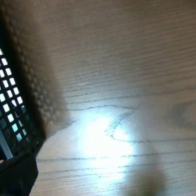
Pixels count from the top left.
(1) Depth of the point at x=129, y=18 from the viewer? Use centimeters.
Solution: Along the camera's viewing axis, the point at x=129, y=18 is 22.7 cm out.
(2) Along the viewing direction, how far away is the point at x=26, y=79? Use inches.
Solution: The distance from the camera to the point at x=26, y=79 is 10.7 in.
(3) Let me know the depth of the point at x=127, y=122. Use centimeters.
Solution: The point at x=127, y=122 lies at roughly 26.5 cm from the camera.
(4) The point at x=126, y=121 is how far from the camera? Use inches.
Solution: From the lens, the point at x=126, y=121 is about 10.4 in away.
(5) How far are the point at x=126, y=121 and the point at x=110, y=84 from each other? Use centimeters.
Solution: The point at x=126, y=121 and the point at x=110, y=84 are 5.6 cm apart.
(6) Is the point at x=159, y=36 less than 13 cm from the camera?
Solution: no
